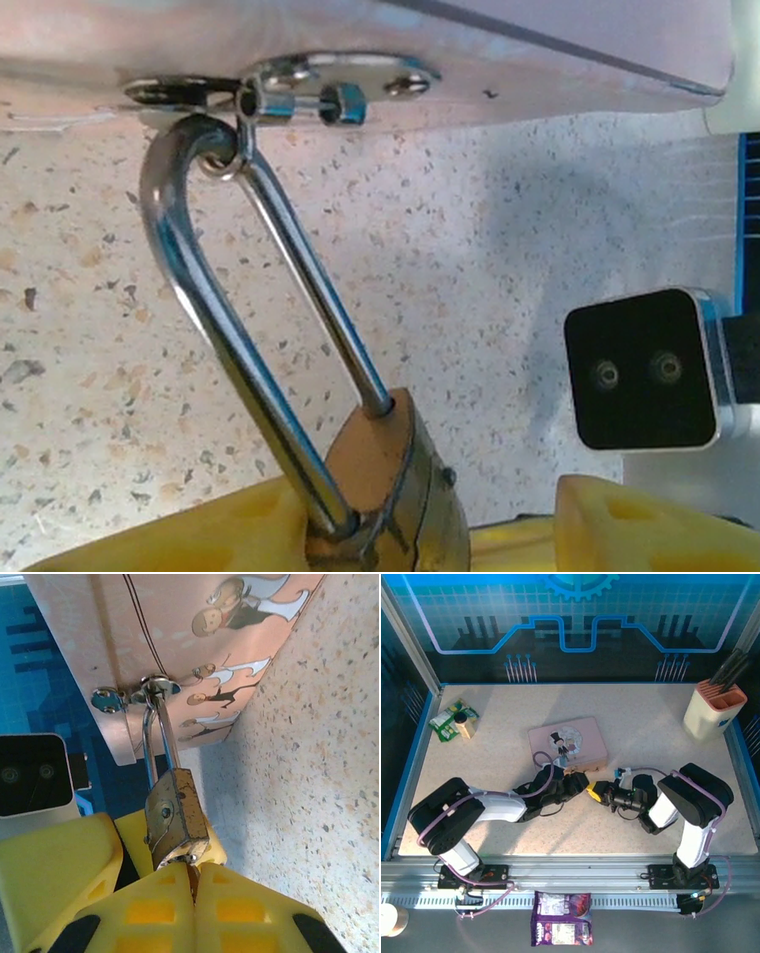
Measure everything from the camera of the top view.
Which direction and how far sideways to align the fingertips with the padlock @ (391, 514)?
0.6 centimetres left
